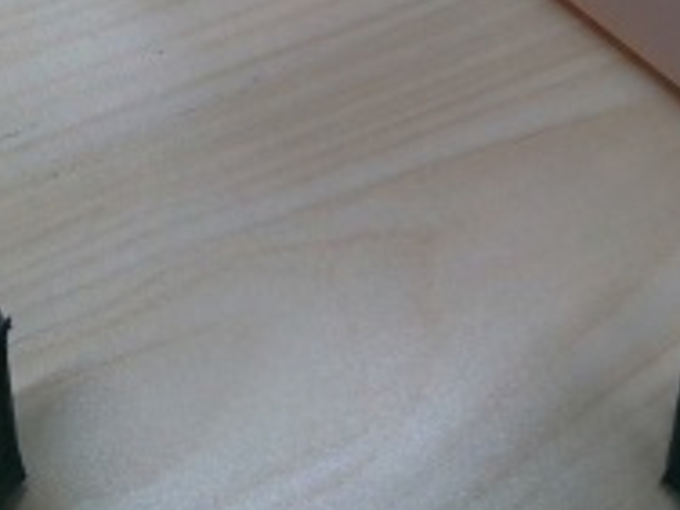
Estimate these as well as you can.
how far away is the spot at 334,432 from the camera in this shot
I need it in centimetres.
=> 10.3
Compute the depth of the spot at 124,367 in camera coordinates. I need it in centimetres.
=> 10.4
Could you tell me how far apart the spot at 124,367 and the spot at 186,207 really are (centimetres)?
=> 2.7
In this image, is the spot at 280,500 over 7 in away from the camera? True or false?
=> False.
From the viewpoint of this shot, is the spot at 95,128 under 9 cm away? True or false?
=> False.
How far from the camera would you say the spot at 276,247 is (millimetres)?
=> 116
